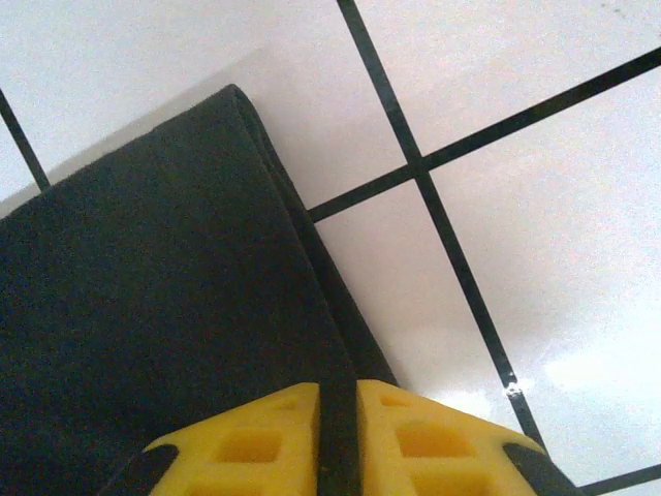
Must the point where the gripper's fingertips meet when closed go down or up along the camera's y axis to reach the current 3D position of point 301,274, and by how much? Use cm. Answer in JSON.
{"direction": "up", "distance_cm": 2.9}

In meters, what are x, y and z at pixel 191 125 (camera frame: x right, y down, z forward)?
(-0.034, -0.031, 0.099)

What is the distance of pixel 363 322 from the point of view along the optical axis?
110mm

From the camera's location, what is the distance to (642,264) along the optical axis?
0.334 ft

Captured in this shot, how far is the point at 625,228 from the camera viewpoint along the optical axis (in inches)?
3.98

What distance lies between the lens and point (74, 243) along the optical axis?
10.7 cm

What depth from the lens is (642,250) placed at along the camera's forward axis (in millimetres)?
101

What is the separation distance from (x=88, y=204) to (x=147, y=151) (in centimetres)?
2.2

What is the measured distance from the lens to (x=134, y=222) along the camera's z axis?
0.340ft

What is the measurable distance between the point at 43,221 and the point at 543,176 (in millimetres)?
131

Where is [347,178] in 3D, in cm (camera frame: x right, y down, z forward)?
(0.5, -2.0, 10.8)

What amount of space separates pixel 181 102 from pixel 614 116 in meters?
0.111

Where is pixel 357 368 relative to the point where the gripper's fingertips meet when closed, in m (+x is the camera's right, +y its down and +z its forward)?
(0.005, -0.005, 0.009)

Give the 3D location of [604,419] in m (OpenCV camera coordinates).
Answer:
(0.074, 0.045, 0.109)

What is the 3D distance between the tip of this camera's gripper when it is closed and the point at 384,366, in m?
0.022

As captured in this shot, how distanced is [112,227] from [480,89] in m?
0.100

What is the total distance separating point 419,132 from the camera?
0.104 metres

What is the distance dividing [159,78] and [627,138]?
12.1 cm

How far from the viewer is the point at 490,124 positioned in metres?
0.102

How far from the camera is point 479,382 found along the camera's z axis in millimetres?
112

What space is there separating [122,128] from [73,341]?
61mm

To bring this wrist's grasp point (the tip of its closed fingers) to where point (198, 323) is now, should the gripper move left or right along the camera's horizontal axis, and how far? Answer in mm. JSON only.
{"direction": "left", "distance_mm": 36}
